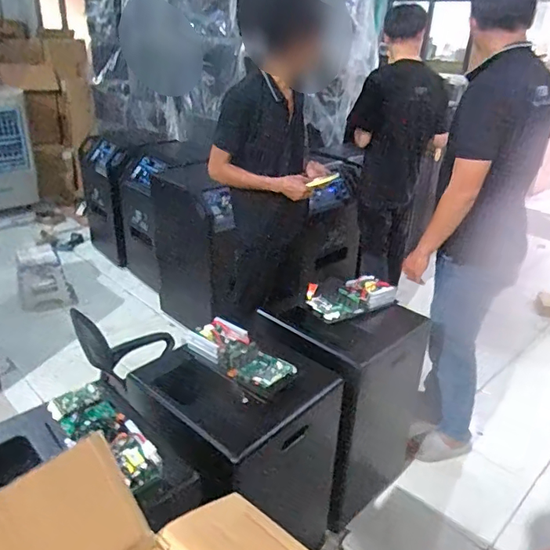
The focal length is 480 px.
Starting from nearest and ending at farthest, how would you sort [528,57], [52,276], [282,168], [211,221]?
[528,57], [282,168], [211,221], [52,276]

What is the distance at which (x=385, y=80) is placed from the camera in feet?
7.563

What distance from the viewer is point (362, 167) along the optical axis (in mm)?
2577

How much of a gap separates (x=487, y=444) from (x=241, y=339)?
1.383m

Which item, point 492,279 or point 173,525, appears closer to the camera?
point 173,525

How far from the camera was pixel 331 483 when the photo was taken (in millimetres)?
1361

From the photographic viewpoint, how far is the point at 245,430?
3.764 feet

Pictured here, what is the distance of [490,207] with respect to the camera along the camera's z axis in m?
1.590

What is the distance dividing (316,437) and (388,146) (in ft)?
5.487

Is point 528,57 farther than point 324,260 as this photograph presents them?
No

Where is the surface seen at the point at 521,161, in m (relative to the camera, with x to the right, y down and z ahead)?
(0.766, -0.354, 1.505)

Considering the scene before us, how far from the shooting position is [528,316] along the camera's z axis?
2451 millimetres

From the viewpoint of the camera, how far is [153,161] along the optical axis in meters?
2.810

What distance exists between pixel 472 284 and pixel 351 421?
2.210 feet

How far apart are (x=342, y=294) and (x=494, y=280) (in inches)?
21.81

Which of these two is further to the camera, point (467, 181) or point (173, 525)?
point (467, 181)

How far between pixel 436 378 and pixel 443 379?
2.8 cm

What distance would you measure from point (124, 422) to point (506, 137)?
1.349m

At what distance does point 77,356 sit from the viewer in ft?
7.573

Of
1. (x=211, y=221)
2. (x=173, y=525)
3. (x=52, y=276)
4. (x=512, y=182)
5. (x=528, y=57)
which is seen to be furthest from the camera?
(x=52, y=276)

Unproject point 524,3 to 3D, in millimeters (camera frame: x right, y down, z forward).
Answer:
(722, -786, 1401)

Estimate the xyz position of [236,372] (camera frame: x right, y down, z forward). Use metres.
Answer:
(-0.100, 0.251, 1.247)

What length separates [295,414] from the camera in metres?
1.162
